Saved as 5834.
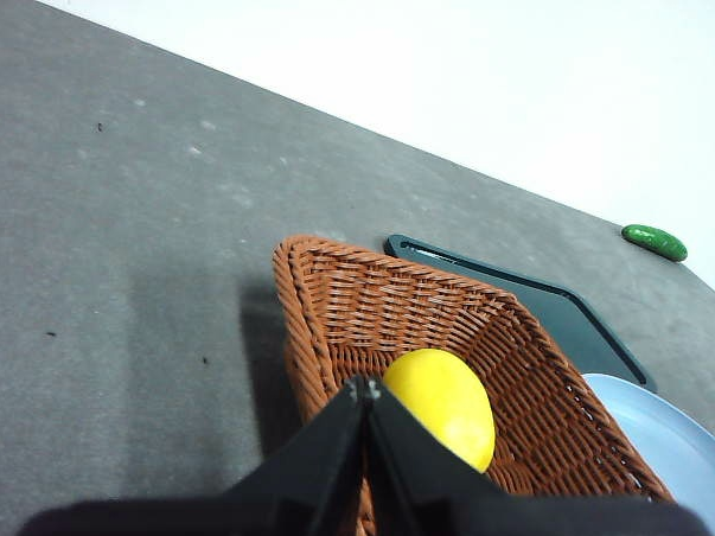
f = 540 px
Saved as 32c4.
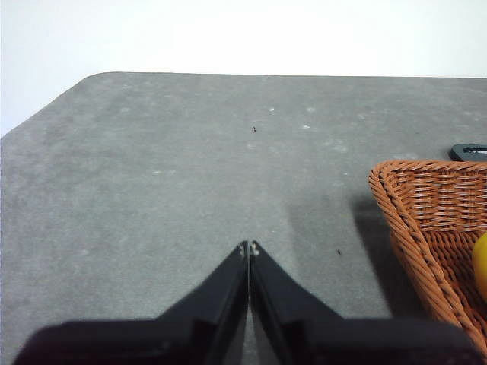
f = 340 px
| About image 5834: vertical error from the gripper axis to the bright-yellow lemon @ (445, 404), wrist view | Down by 2.7 in. |
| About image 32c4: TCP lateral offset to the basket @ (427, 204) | Right by 6.2 in. |
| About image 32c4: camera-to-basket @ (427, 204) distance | 12.0 in. |
